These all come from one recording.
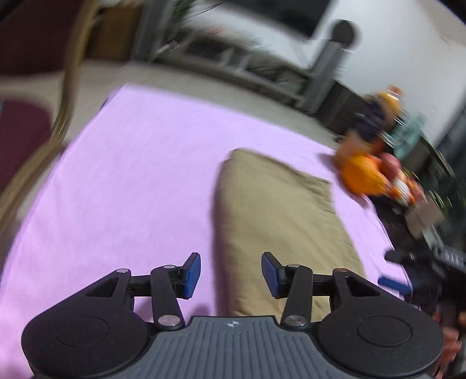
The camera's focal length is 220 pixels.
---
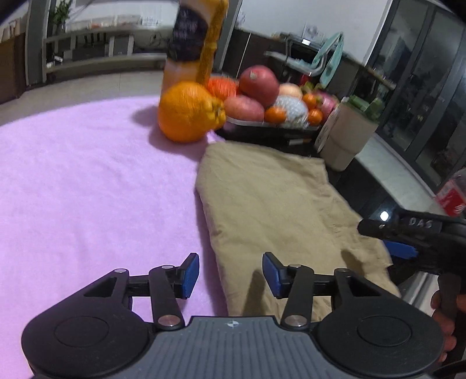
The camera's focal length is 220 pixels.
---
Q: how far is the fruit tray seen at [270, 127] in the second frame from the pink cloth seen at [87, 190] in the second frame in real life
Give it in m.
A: 0.309
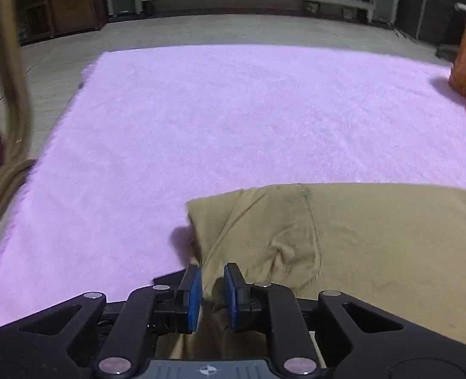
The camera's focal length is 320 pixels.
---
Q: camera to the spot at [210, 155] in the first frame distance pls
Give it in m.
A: 0.340
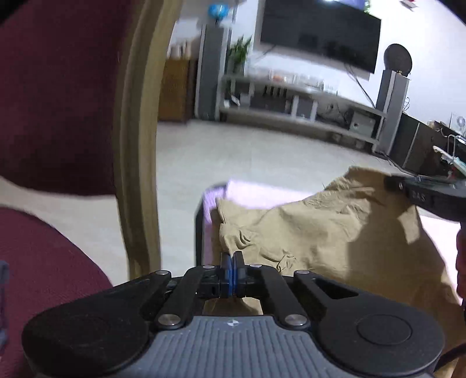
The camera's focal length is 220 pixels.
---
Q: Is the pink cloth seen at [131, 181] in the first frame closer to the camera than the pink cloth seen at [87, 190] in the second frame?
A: no
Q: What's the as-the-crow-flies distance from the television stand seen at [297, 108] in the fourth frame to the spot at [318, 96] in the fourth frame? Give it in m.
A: 0.287
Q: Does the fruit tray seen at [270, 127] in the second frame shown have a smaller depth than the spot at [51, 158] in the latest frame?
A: no
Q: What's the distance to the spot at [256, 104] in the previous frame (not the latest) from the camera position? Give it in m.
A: 0.323
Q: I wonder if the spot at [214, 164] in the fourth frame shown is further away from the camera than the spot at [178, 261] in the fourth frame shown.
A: yes
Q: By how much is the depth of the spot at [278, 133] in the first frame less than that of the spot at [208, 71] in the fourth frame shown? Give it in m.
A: 1.136
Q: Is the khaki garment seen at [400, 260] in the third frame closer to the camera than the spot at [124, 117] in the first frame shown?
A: yes
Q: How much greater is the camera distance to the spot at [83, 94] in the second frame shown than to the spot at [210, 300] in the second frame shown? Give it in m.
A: 0.964
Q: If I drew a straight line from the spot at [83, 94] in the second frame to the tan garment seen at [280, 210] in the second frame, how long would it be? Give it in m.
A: 1.676
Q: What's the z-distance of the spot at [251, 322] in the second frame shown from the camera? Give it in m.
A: 0.063
